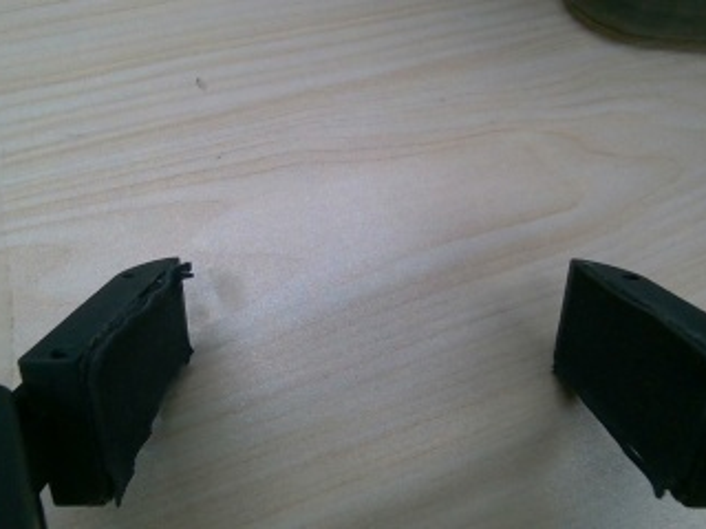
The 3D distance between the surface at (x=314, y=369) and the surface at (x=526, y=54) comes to 11.8 cm.
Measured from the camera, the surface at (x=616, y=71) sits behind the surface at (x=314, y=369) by 4.7 cm.
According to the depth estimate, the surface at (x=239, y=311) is 10.6 cm from the camera.
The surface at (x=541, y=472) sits 9.3 cm from the camera.
